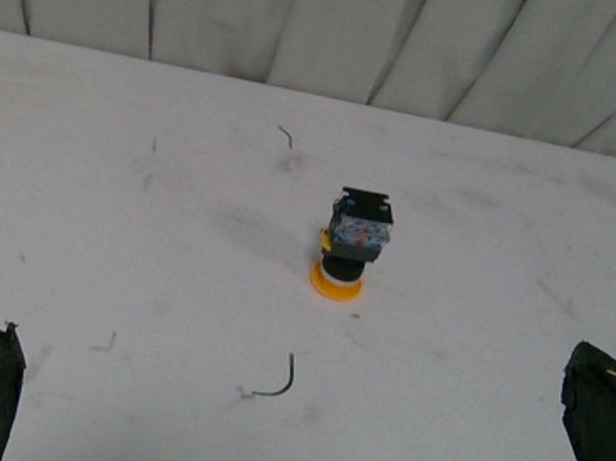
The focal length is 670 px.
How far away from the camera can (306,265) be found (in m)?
0.498

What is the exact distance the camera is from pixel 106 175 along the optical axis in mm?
511

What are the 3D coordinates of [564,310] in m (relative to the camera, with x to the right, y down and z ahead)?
(0.196, 0.061, 0.546)

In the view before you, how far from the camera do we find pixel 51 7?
0.602 metres

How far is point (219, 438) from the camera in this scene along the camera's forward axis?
0.374 metres

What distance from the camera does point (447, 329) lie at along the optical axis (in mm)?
491

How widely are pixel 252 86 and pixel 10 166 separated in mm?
266

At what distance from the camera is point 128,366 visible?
390mm

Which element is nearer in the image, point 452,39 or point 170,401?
point 170,401

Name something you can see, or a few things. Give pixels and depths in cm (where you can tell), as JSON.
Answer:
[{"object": "wire scrap", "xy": [291, 374]}, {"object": "yellow button", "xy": [349, 245], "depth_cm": 44.7}]

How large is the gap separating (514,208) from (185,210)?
305 millimetres

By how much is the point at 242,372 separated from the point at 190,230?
0.420ft

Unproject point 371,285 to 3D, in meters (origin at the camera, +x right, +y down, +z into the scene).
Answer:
(0.045, 0.040, 0.503)

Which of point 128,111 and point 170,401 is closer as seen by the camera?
point 170,401

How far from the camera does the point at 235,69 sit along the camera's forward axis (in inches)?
26.18

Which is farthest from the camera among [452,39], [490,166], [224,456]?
[490,166]

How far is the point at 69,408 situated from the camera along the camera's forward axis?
1.177 ft

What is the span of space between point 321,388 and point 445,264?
0.572 ft
